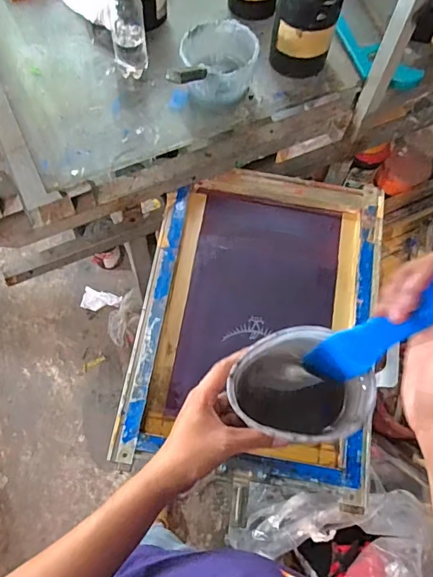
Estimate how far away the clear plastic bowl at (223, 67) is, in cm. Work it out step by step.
Edges: (219, 20), (219, 107)
True size ~ 14.8 cm
Apparent size = 107 - 20 = 87 px
Focal length ~ 460 px
Depth = focal length * true size / apparent size = 460 * 14.8 / 87 = 78.3 cm
